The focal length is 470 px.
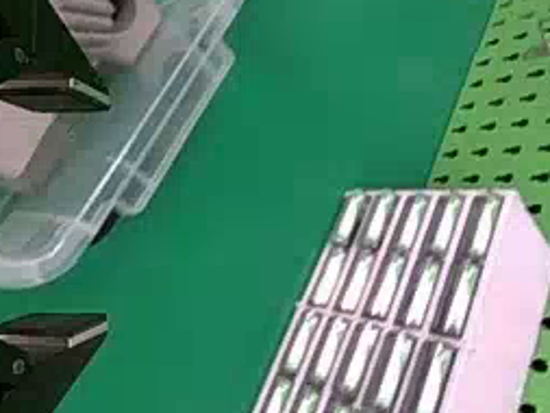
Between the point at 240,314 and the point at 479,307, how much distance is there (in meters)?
0.247

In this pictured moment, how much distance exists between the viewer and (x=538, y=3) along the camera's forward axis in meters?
0.797

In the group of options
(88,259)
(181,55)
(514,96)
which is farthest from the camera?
(514,96)

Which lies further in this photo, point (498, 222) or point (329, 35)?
point (329, 35)

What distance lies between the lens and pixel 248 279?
1.716ft

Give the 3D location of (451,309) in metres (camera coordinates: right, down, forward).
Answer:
(0.164, 0.096, 0.424)

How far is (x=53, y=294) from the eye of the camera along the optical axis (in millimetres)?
396

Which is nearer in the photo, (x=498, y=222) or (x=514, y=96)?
(x=498, y=222)

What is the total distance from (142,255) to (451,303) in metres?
0.292

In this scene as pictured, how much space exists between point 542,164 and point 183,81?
0.523m

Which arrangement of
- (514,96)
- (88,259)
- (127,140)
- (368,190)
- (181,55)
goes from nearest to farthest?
(127,140), (181,55), (88,259), (368,190), (514,96)

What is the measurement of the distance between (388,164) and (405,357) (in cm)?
32.3

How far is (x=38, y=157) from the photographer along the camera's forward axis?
1.015 ft

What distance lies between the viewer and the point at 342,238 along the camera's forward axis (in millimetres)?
565

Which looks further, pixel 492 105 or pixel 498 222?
pixel 492 105

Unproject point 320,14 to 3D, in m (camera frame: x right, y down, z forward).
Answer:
(0.058, -0.242, 0.589)

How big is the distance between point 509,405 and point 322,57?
0.451m

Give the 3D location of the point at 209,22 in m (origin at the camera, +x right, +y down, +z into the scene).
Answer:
(-0.044, -0.125, 0.325)

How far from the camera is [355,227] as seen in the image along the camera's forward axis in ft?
1.860

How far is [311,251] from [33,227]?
0.339 meters

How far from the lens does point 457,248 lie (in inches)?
17.92

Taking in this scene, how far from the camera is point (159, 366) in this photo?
17.99 inches

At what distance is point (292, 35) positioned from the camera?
0.561 meters
